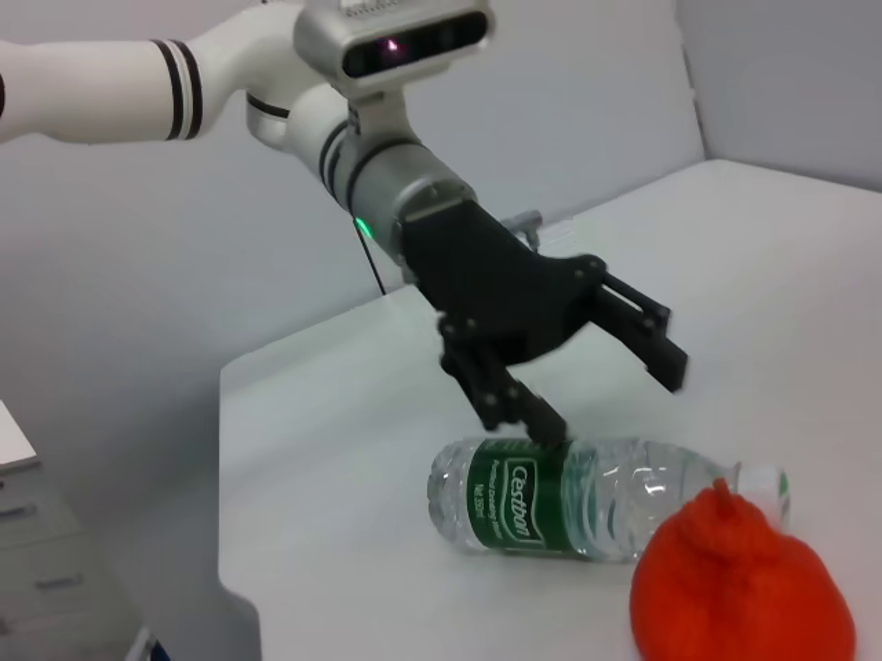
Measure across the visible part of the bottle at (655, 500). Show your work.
Real size ≈ 17.7 cm
Endpoints: (429, 500), (788, 500)
Size in the image = 788 − 429 = 359 px
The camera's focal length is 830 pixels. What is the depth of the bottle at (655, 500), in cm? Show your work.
Depth = focal length × real size ÷ size in the image = 830 × 17.7 ÷ 359 = 40.9 cm
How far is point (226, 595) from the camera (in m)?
0.521
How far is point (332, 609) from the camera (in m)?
0.462
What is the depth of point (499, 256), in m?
0.402
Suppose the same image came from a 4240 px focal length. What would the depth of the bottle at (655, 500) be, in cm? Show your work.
Depth = focal length × real size ÷ size in the image = 4240 × 17.7 ÷ 359 = 209.0 cm
